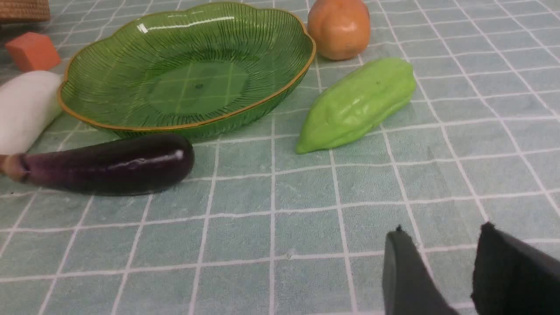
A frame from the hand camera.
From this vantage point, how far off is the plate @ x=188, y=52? Approx. 47.4 cm.
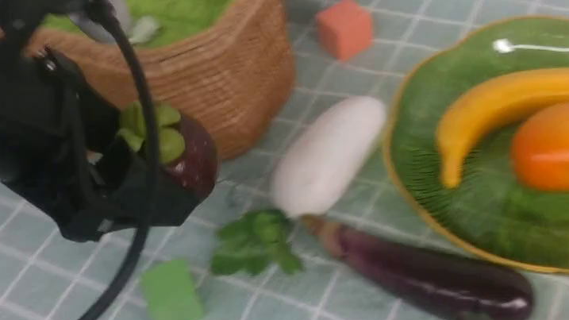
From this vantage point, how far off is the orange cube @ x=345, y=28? Approx. 65.8 cm.
